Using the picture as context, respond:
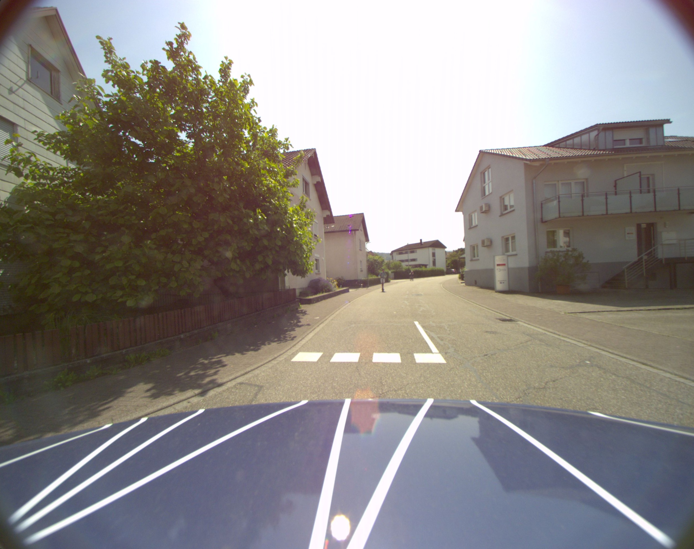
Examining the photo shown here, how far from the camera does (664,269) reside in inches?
536

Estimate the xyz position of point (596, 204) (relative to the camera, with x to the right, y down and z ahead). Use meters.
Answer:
(12.74, -3.71, 12.49)

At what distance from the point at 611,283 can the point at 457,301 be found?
29.0 feet

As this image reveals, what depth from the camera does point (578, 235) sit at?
13809mm

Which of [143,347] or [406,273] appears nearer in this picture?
[143,347]

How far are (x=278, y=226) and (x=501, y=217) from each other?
50.7 feet

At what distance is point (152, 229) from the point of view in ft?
19.6

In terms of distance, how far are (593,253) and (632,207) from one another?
2665mm

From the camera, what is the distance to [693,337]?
537 centimetres

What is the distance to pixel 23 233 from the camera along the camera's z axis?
465cm

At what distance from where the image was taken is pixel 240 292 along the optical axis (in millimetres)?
12800

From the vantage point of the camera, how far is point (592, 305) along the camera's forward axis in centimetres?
1008

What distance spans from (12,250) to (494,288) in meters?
21.5

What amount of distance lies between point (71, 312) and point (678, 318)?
16750 mm

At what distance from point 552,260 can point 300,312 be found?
1382 centimetres

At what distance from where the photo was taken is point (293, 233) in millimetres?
7755

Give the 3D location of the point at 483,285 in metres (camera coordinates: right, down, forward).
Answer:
(10.62, 0.65, 19.13)

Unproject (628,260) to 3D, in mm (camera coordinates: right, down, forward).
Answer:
(15731, -922, 13710)

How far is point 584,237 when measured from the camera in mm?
13776

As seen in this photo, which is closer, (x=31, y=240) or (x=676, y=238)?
(x=31, y=240)

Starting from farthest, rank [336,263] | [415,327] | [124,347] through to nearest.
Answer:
[336,263]
[415,327]
[124,347]

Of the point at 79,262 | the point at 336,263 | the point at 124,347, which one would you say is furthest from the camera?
the point at 336,263

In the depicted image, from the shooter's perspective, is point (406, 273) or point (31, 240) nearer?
point (31, 240)
